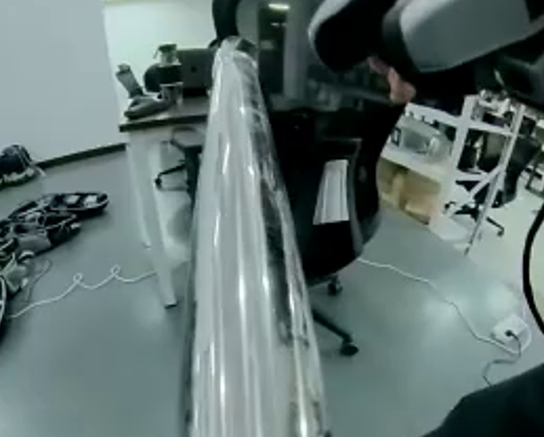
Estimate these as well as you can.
Q1. Next, the distance between point x=43, y=381 and point x=437, y=173. (in centimetres)
A1. About 245.4 centimeters.

Q2. What is the direct line distance between point x=135, y=211 and point x=322, y=349, in centimetres?
A2. About 171.8 centimeters.

Q3. distance point x=103, y=391 and point x=454, y=347
(in centimetres)
A3. About 141.5 centimeters.

Q4. I'm trying to tell which is farther from the camera, point x=322, y=349 or point x=103, y=391.
A4. Point x=322, y=349.

